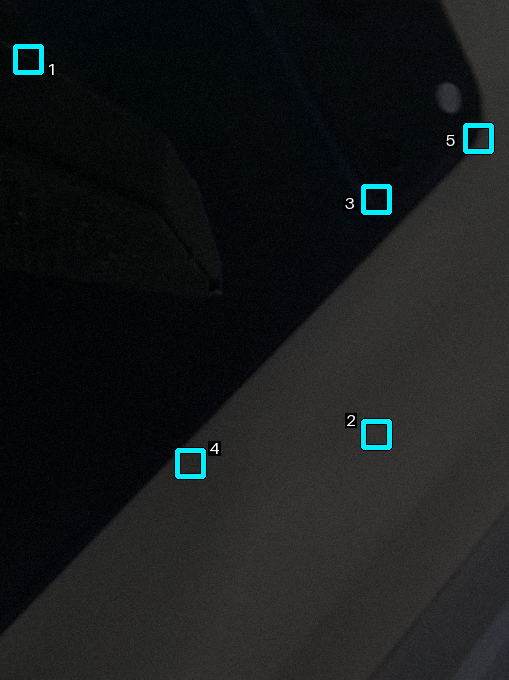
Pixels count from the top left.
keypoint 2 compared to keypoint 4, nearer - keypoint 4
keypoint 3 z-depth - 17.5 cm
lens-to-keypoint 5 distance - 20.1 cm
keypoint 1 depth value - 6.7 cm
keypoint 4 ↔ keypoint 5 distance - 10.4 cm
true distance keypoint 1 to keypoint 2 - 13.0 cm
